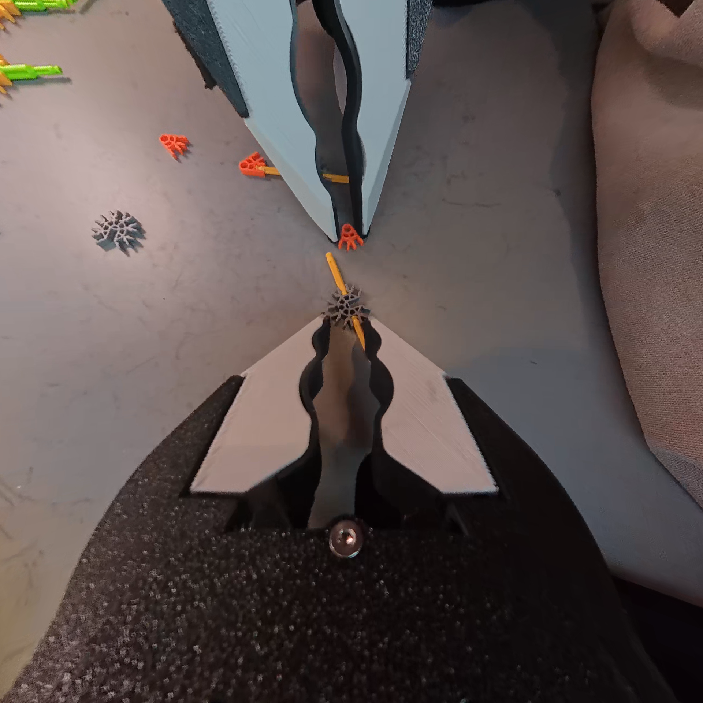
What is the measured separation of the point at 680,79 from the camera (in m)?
0.142

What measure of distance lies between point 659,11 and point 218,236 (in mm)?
240

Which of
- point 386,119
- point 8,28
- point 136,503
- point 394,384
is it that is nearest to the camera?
point 136,503

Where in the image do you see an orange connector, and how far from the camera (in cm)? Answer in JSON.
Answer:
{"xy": [350, 236], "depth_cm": 16.1}

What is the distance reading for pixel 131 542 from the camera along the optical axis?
0.180ft

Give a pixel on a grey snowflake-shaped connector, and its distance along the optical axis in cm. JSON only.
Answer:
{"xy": [347, 307], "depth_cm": 15.5}

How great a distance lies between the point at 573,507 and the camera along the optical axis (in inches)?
2.41

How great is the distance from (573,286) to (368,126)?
0.454 feet

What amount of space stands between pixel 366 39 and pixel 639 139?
0.470 ft

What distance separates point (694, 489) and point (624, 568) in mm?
52

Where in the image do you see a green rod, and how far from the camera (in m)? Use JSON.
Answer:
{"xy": [30, 72], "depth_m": 0.168}

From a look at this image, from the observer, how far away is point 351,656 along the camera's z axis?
4.0 centimetres

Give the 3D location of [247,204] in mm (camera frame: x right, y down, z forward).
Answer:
(-59, -83, 166)

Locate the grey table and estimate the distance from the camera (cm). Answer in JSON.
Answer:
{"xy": [114, 361], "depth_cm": 14.6}

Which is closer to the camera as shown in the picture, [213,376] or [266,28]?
[266,28]

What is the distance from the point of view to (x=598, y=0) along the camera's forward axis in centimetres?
21.0

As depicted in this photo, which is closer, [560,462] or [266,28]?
[266,28]

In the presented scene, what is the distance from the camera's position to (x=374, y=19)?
10.1 centimetres

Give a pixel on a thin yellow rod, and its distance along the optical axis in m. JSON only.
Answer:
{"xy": [335, 272], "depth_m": 0.158}

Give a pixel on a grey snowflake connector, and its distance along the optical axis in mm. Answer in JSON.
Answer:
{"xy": [118, 230], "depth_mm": 156}

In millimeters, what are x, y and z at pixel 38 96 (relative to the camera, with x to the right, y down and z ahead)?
(-182, -148, 171)

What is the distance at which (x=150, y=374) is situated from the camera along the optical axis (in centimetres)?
14.6

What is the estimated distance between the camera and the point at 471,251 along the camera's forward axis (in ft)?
0.551
